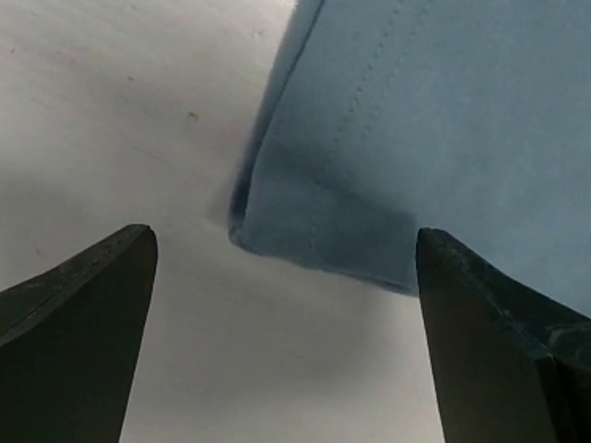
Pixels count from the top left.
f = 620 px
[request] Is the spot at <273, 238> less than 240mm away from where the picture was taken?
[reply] yes
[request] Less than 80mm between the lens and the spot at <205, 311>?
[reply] no
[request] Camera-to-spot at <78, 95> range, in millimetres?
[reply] about 144mm
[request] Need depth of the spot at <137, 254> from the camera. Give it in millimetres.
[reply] about 140mm
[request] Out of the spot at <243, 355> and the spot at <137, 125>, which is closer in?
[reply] the spot at <137, 125>
